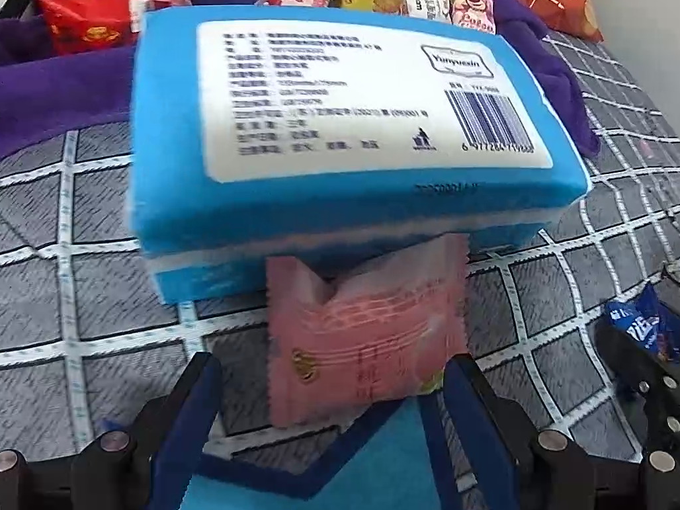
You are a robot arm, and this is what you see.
Along the viewing direction, how far away is the pink snack packet at (367,332)?
A: 0.177 metres
B: 0.116 metres
C: 0.269 metres
B: 0.116 metres

How far back from the lens is the cookie packet at (638,322)?
A: 0.161 metres
B: 0.085 metres
C: 0.024 metres
D: 0.045 metres
A: 0.161 metres

So how far away from us is the blue tissue pack in this picture?
A: 0.248 metres
B: 0.161 metres
C: 0.068 metres
D: 0.105 metres
D: 0.105 metres

The pink snack packet at (367,332) — how wide is it in reality?
A: 0.018 metres
B: 0.044 metres
C: 0.028 metres
D: 0.011 metres
B: 0.044 metres

